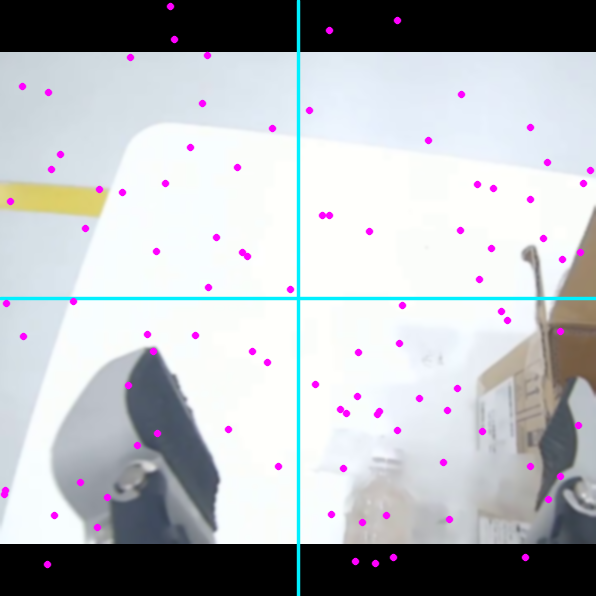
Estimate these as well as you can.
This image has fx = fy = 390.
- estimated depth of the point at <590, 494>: 7 cm.
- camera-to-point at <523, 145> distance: 127 cm.
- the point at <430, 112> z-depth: 136 cm.
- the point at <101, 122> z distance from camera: 147 cm.
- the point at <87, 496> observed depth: 8 cm.
